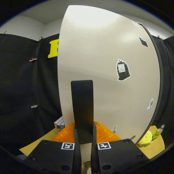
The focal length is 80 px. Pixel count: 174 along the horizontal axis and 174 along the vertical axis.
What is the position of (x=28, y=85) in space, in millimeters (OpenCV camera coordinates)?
(-706, -24, 777)

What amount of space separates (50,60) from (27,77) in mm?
360

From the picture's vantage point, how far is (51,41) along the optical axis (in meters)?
0.76

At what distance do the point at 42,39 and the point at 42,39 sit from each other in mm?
10

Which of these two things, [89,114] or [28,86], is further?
[28,86]

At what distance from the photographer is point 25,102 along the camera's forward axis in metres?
0.71

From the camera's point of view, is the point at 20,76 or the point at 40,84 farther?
the point at 40,84

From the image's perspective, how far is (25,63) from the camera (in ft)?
2.31

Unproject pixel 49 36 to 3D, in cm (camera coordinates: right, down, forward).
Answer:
(-48.9, -78.0, 76.0)

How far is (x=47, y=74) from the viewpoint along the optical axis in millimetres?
827

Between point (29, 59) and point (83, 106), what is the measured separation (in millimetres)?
1049

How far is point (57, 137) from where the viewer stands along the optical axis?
0.255ft

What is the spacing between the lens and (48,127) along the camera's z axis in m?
0.89

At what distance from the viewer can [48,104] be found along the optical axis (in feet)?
2.83

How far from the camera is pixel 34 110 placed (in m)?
0.81

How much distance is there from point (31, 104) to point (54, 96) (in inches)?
13.96

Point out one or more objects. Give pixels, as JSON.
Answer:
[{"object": "small grey spoon-like sticker", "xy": [150, 104]}, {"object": "black sticker", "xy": [123, 70]}, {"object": "smaller dark sticker", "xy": [143, 41]}, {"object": "round yellow plush toy", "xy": [145, 138]}, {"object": "small box", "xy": [59, 123]}, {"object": "green bottle", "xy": [157, 132]}]

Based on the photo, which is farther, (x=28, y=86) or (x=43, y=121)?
(x=43, y=121)
